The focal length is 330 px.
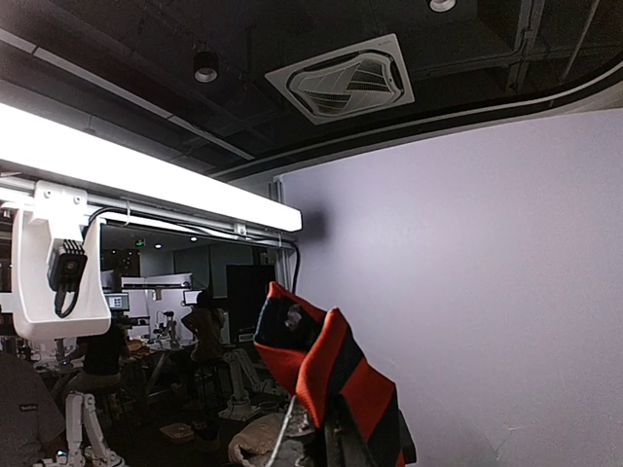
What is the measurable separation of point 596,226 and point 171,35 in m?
2.452

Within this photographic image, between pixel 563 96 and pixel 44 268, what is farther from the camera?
pixel 563 96

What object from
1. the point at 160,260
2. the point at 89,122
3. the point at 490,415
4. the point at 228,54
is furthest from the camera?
the point at 160,260

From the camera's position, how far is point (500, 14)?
74.99 inches

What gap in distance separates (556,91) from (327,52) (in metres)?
2.079

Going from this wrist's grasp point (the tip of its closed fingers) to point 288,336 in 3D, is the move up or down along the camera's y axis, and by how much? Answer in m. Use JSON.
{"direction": "up", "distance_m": 0.019}

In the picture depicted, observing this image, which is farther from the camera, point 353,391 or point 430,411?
point 430,411

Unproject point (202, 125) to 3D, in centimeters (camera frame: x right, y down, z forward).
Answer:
(-106.5, -99.0, 289.3)

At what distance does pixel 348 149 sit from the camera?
2977 millimetres

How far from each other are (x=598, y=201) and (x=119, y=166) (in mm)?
909

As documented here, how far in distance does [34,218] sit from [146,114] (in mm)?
2894

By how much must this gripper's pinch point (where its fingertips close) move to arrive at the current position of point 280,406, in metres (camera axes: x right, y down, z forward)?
(-0.154, 0.708, 1.205)

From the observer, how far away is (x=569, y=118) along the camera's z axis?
607 mm

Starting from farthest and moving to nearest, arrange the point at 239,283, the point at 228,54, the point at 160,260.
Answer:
the point at 160,260, the point at 228,54, the point at 239,283

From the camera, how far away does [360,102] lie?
2.545 m

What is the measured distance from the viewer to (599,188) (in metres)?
0.566

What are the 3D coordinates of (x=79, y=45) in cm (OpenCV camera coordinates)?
(-161.7, -127.0, 160.7)

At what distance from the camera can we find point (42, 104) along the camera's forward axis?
2010mm

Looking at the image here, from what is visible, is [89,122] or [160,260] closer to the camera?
[89,122]

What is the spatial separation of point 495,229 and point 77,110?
316.6 centimetres

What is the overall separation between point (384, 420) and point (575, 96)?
130.70 inches

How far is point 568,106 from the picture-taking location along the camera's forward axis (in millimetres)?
2263

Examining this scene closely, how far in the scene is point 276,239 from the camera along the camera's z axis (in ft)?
2.535

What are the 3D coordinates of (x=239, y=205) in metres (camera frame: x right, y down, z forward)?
(-0.135, -0.045, 0.577)

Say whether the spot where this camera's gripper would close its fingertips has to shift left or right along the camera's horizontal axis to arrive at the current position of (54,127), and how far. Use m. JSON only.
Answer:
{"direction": "left", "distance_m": 0.271}

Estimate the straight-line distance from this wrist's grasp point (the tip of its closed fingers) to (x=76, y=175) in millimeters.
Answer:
347

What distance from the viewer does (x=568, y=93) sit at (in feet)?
7.022
